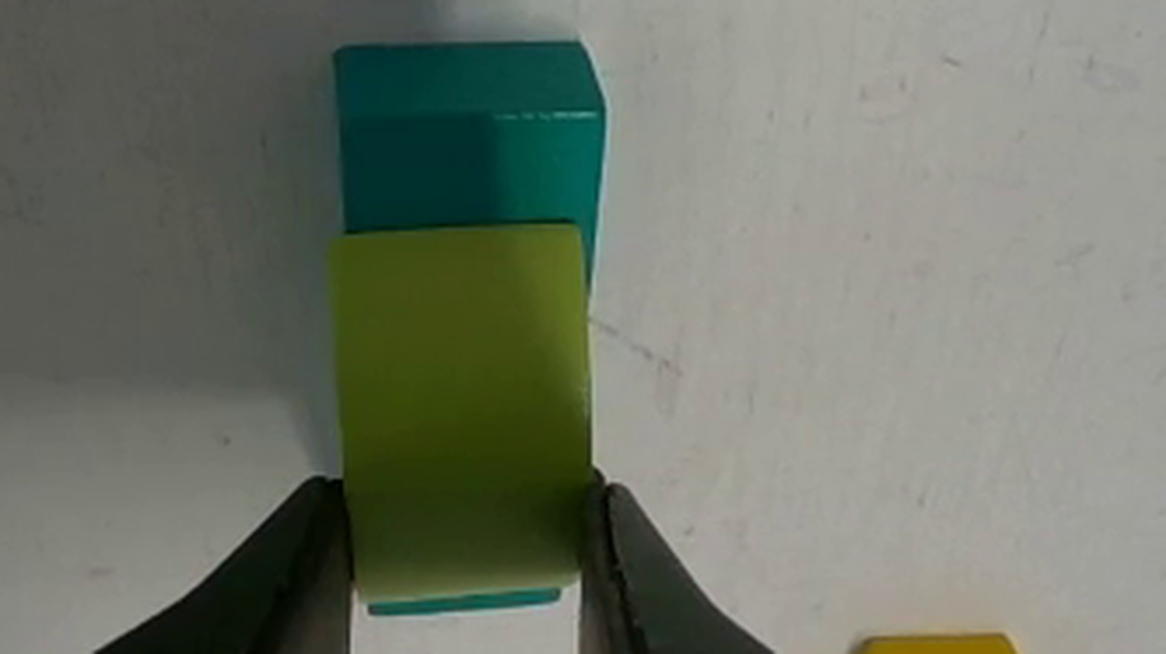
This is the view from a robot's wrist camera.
**with the teal block @ (460, 134) as reference, is the yellow-green block @ (460, 327) up or down in the image**
down

**Would the yellow-green block @ (460, 327) be too wide to fit between fingers spread 0.05 m apart? Answer yes or no.**
no

